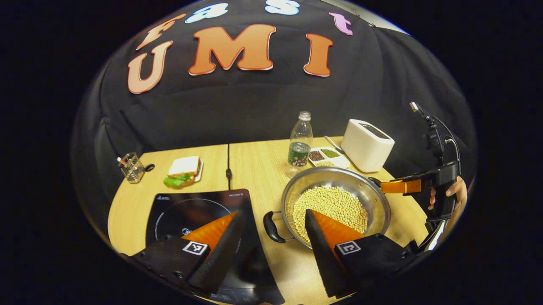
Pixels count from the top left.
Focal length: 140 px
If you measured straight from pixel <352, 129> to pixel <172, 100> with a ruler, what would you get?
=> 79.7 cm
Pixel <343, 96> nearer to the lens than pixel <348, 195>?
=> no
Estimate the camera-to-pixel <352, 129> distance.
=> 47.0 cm
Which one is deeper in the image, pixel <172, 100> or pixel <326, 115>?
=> pixel <326, 115>
